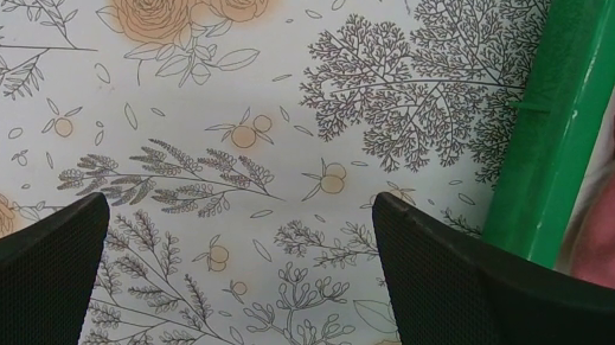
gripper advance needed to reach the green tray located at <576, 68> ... 3.6 cm
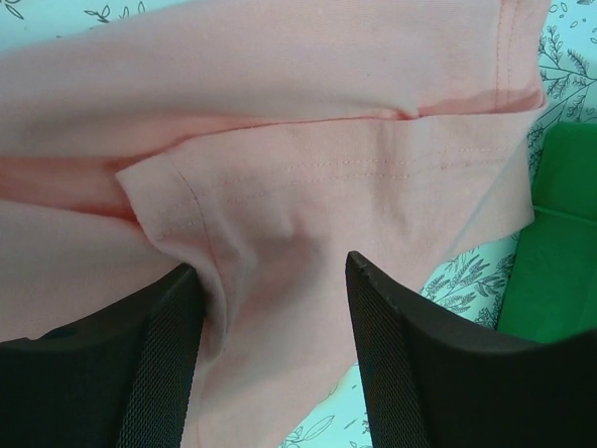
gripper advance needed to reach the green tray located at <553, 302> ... 2.3 cm
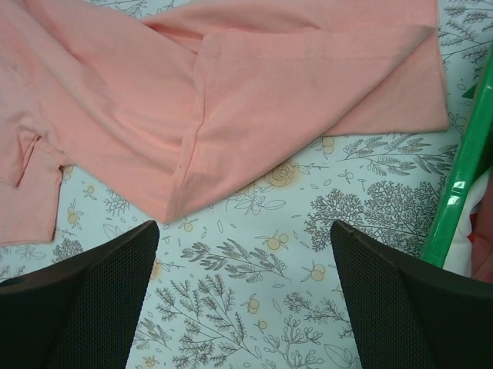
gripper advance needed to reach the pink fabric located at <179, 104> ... 19.1 cm
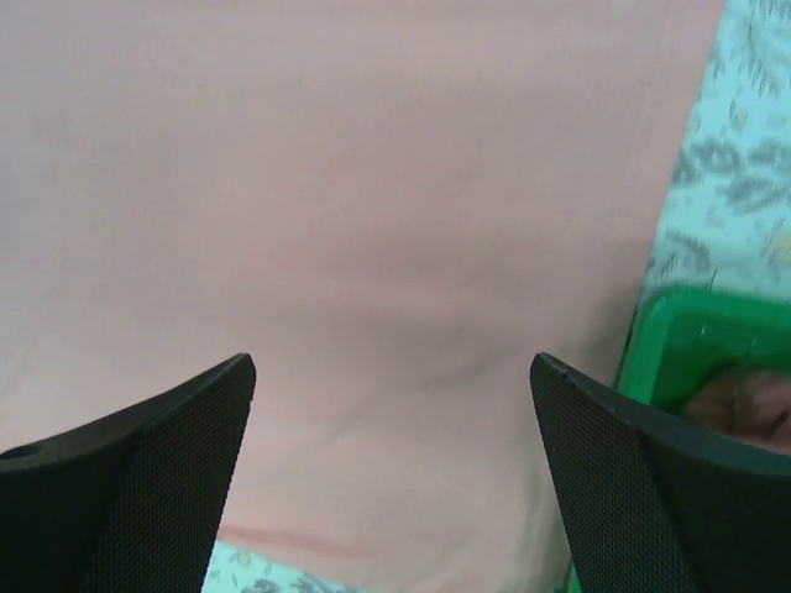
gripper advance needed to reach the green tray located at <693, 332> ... 7.3 cm
